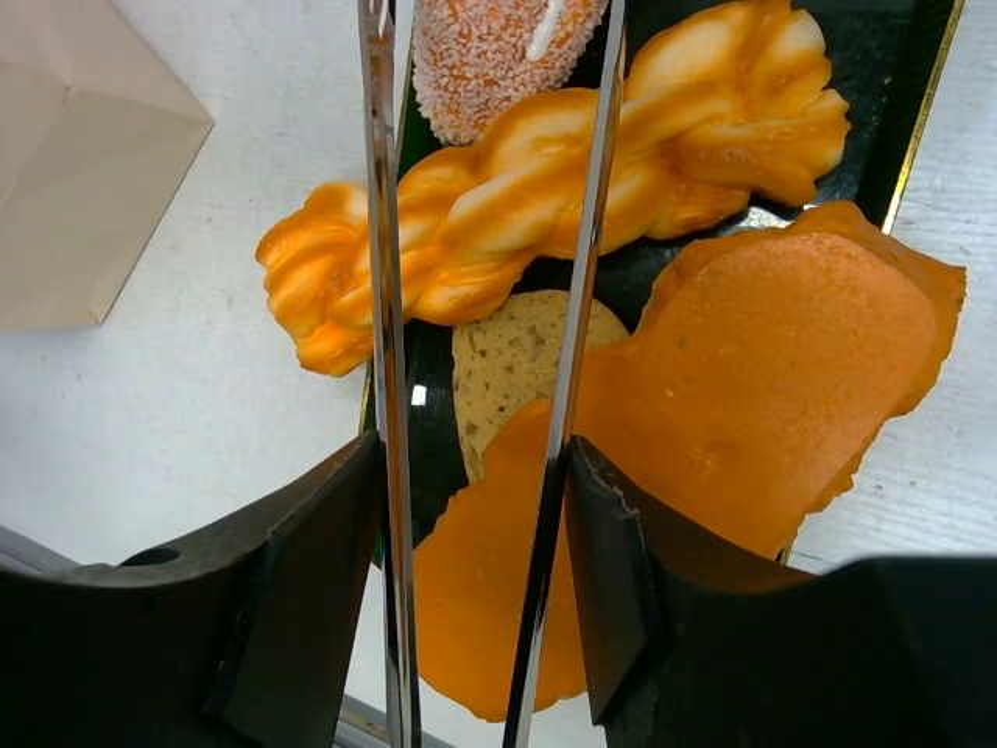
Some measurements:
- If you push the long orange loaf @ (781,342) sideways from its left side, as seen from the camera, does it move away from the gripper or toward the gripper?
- away from the gripper
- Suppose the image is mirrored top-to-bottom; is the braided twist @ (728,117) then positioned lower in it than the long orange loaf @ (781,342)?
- yes
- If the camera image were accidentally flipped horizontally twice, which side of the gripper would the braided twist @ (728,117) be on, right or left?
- right
